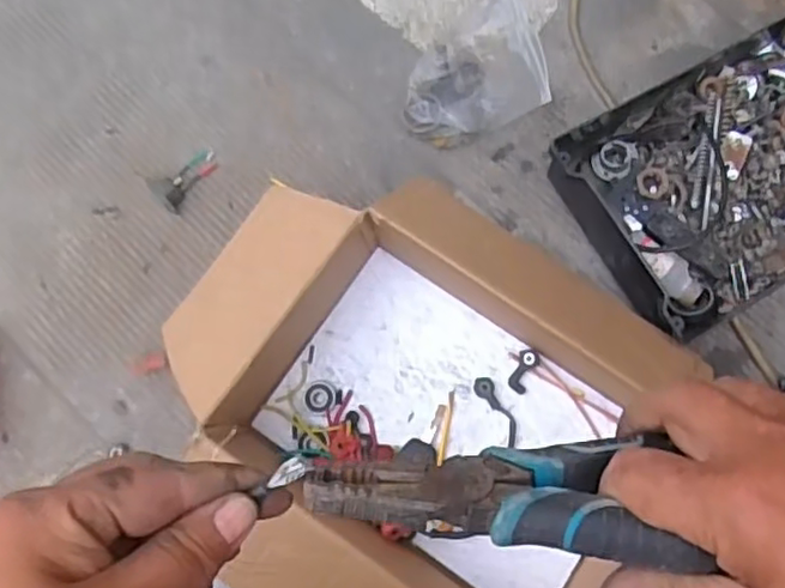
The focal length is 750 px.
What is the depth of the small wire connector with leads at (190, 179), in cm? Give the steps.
Opposite edges: (213, 151), (167, 204)
Physical span ~ 7.0 cm
Span in the image = sqrt((213 - 167)**2 + (204 - 151)**2) = 70 px
Distance = focal length * physical span / span in the image = 750 * 7.0 / 70 = 75.0 cm
